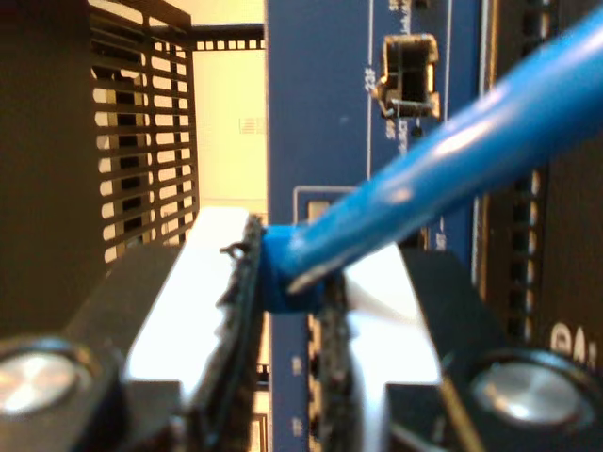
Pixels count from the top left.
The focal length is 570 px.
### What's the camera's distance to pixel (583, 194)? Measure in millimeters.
about 107mm

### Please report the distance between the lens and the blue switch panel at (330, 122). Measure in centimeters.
about 12.0cm

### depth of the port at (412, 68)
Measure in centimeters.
about 11.5cm

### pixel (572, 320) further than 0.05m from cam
yes

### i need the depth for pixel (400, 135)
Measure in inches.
about 4.7in

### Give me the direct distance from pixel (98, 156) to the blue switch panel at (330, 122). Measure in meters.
about 0.263m

